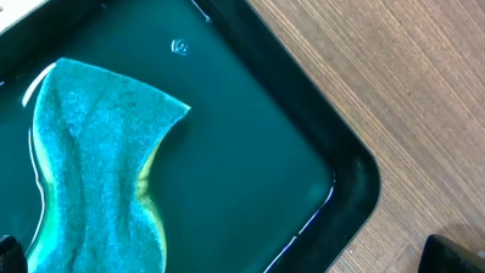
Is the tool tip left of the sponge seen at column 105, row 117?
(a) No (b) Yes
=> (a)
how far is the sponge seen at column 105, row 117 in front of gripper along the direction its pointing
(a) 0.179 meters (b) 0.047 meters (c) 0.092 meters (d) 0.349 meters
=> (c)
